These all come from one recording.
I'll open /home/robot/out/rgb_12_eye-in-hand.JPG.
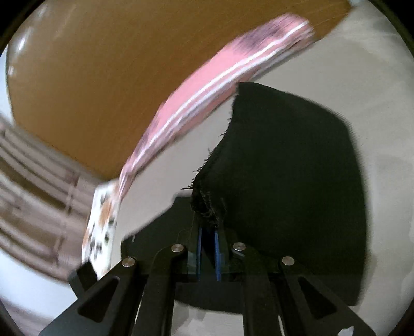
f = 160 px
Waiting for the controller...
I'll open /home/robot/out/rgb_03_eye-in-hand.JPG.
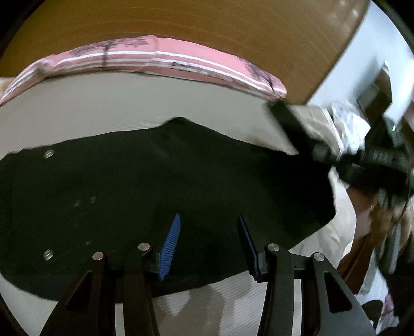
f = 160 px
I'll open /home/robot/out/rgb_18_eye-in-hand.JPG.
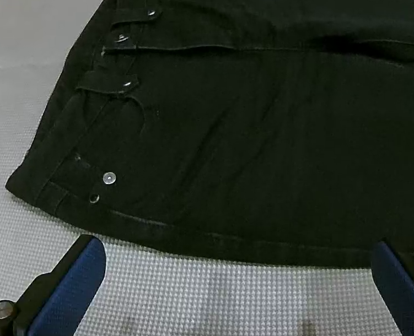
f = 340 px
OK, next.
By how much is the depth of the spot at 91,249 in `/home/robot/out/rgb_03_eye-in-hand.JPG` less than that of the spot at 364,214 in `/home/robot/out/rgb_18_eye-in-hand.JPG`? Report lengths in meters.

0.103 meters

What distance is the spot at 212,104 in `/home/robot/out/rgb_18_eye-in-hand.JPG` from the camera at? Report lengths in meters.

0.273 meters

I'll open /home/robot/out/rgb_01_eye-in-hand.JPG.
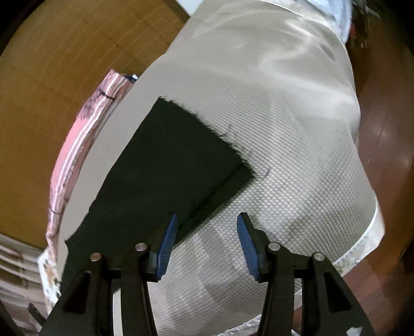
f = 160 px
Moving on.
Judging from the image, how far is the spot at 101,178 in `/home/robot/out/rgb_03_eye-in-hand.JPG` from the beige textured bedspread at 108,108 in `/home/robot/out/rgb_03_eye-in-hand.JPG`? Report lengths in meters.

0.165 meters

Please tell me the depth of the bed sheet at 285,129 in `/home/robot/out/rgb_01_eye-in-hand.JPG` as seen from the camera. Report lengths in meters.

0.139 meters

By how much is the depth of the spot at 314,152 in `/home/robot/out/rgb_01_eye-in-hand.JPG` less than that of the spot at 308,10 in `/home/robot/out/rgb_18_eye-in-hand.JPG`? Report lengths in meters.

0.220 meters

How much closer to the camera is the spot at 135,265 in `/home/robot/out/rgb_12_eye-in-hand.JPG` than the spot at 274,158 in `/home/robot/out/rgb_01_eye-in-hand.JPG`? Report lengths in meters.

0.074 meters

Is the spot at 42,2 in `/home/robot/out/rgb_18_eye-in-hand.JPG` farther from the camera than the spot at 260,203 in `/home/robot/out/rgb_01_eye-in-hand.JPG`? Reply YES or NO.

YES

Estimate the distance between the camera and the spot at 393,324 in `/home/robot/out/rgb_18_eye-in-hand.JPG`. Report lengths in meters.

0.176 meters

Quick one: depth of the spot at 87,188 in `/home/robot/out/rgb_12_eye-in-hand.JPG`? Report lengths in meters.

1.020 meters

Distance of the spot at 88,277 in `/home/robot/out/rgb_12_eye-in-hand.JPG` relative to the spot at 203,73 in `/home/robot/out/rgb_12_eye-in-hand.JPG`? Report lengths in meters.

0.561 meters

